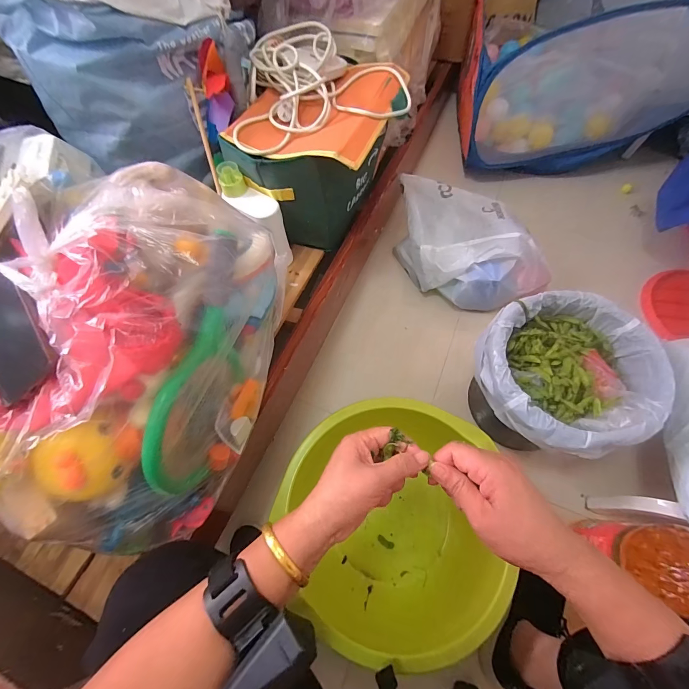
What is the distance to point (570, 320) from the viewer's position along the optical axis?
0.65 meters

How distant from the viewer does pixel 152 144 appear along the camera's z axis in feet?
2.26

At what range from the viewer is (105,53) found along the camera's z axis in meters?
0.59

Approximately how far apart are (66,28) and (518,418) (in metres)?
0.99

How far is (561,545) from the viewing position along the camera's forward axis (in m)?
0.24

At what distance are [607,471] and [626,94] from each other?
1.10 m

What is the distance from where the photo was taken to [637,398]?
547mm

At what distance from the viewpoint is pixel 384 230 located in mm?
1015

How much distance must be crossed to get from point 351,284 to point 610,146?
1.02 metres

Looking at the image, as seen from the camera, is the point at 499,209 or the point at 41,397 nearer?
the point at 41,397

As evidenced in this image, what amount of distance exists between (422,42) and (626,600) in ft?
4.58

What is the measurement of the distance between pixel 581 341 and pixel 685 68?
91.2cm

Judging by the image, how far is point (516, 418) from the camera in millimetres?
544

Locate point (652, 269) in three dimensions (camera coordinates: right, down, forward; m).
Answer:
(1.025, -0.250, 1.104)

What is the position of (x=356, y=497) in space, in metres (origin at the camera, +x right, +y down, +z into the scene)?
(0.010, 0.126, 0.273)

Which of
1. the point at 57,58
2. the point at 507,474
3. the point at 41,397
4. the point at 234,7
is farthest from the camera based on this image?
the point at 234,7

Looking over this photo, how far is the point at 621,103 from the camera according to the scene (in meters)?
1.02

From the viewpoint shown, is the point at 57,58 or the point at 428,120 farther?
the point at 428,120

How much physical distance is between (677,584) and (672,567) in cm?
1.9

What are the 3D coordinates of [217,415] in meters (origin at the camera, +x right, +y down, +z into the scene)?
(-0.187, 0.105, 0.490)

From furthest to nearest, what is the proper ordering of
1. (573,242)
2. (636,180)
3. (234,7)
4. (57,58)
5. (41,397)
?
1. (573,242)
2. (636,180)
3. (234,7)
4. (57,58)
5. (41,397)

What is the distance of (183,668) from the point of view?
9.16 inches

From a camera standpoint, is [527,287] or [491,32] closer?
[527,287]
